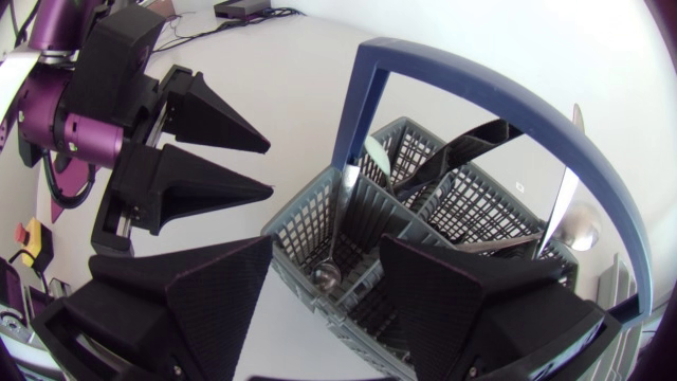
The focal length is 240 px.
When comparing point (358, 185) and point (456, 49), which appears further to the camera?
point (456, 49)

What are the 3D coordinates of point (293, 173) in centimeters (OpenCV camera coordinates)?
(-4.4, -0.7, 30.0)

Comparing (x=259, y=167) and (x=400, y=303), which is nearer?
(x=400, y=303)

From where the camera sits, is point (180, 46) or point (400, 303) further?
point (180, 46)

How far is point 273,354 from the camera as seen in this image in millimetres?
179

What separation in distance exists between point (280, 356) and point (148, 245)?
0.680 feet

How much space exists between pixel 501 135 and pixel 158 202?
0.165 meters

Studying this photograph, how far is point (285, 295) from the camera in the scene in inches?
8.47

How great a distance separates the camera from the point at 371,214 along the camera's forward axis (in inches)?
6.87

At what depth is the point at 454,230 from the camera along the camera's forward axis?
0.212 meters

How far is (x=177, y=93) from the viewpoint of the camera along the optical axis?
0.134m

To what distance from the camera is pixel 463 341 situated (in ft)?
0.137

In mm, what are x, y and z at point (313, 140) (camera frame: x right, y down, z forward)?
(-21, -53, 334)

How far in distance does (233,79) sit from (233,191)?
38.9 cm

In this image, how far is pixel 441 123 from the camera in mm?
368

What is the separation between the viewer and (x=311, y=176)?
29.9 cm

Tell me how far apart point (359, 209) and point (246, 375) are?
7.69 inches

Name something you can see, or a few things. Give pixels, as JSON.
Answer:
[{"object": "spoon", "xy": [329, 274]}]
